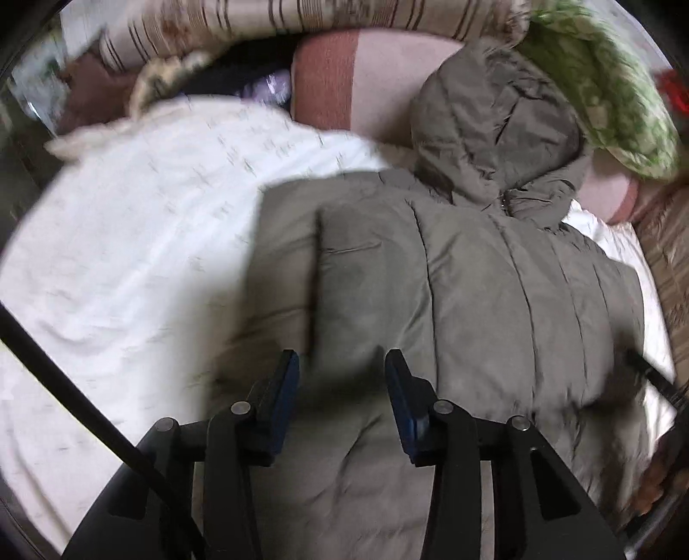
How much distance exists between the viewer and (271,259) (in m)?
0.169

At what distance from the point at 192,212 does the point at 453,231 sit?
0.257m

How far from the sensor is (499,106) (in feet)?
0.806

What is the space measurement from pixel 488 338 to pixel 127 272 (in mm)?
321

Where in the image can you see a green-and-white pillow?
(603,86)

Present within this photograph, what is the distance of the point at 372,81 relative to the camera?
295 millimetres

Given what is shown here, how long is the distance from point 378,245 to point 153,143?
1.334 ft

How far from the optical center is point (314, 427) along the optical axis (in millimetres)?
144

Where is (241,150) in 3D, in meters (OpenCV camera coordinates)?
(-0.135, -0.186, 0.302)

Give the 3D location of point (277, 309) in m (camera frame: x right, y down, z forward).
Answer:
(-0.040, 0.012, 0.158)

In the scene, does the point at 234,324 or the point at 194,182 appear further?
the point at 194,182

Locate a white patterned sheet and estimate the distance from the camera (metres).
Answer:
(128, 241), 0.227 metres

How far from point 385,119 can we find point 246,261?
0.951ft

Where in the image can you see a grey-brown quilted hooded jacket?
[473, 267]

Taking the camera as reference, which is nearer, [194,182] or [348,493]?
[348,493]

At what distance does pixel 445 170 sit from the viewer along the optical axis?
23.8 cm

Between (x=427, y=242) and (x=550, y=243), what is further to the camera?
(x=550, y=243)

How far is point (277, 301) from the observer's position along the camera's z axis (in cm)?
15.9

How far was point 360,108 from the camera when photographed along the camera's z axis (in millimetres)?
327

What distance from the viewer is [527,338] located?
0.448 ft
